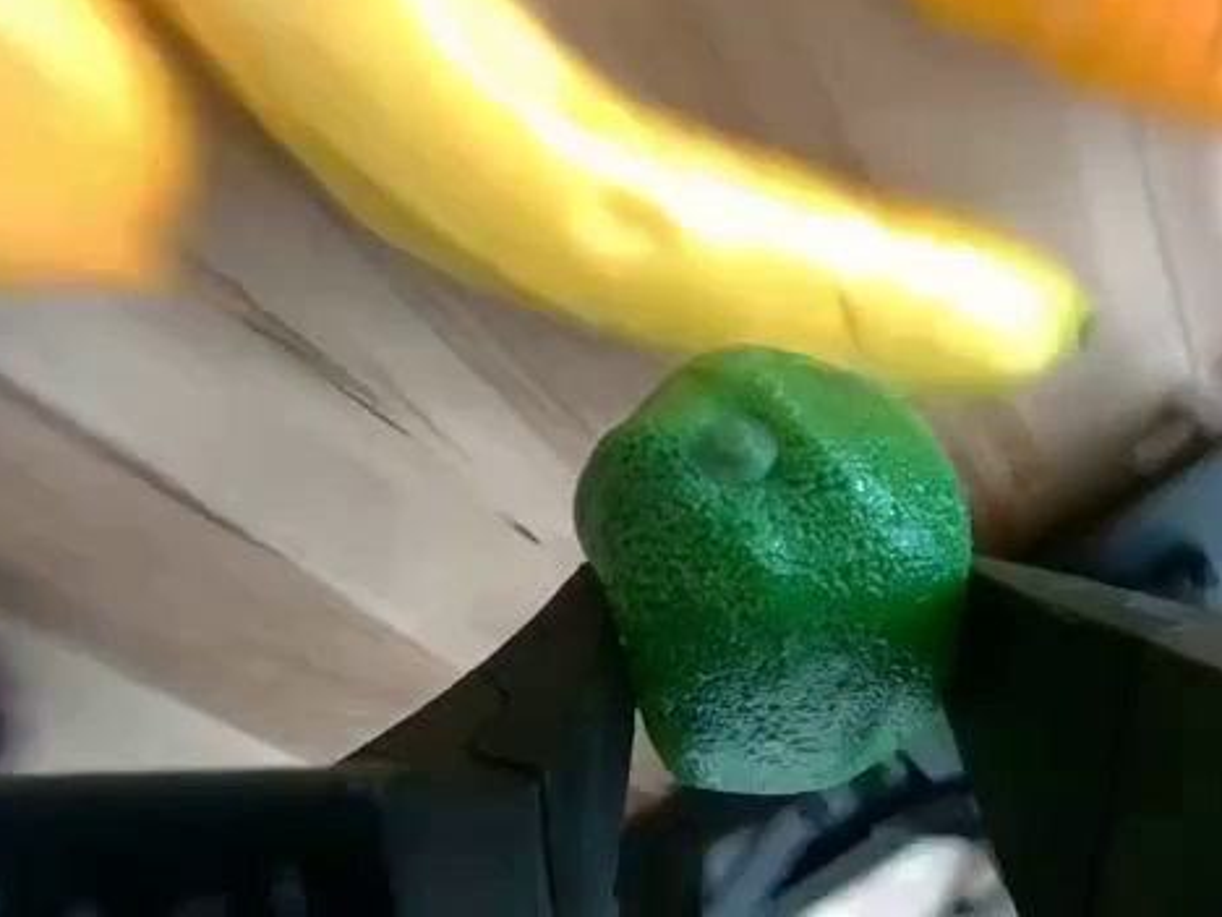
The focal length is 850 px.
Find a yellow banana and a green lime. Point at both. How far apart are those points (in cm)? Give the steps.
Yellow banana: pixel (630, 186), depth ≈ 11.1 cm
Green lime: pixel (774, 552), depth ≈ 8.4 cm
Difference across the image ≈ 4.8 cm
Depth difference = 11.1 - 8.4 = 2.7 cm
Distance = sqrt(difference across the image^2 + depth difference^2) = sqrt(4.8^2 + 2.7^2) = 5.5 cm
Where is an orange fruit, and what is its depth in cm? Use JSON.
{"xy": [1205, 43], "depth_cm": 11.4}
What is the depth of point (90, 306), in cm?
13.5
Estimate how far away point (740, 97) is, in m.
0.147
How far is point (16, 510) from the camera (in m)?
0.150
